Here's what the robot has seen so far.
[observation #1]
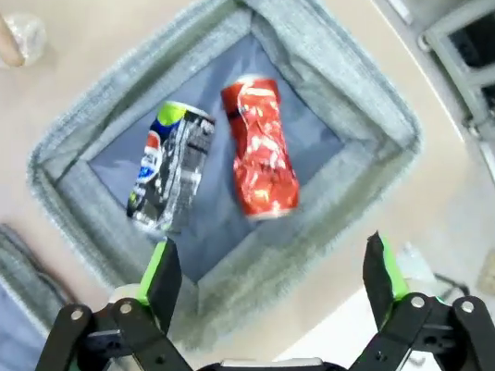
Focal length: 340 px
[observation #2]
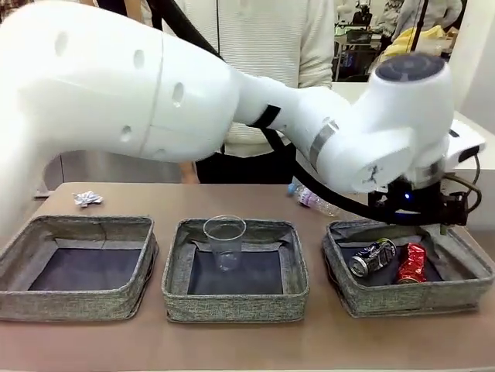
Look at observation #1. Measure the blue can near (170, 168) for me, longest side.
113 mm
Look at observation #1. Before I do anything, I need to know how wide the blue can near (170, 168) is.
55 mm
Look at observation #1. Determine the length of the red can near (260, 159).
122 mm
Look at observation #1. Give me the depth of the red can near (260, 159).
289 mm
